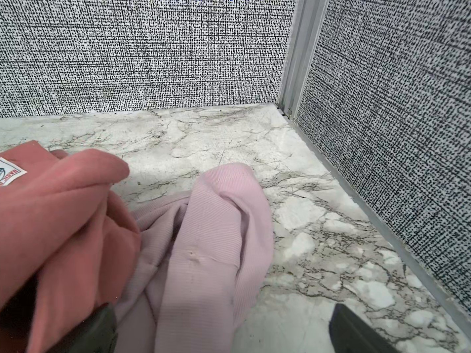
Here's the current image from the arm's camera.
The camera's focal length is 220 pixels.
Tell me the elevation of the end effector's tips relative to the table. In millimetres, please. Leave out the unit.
81

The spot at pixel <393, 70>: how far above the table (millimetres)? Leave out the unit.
104

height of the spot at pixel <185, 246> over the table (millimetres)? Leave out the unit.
44

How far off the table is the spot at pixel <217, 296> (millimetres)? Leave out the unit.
37

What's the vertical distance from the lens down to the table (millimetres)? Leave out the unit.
182

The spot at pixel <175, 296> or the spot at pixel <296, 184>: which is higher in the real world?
spot at pixel <175, 296>

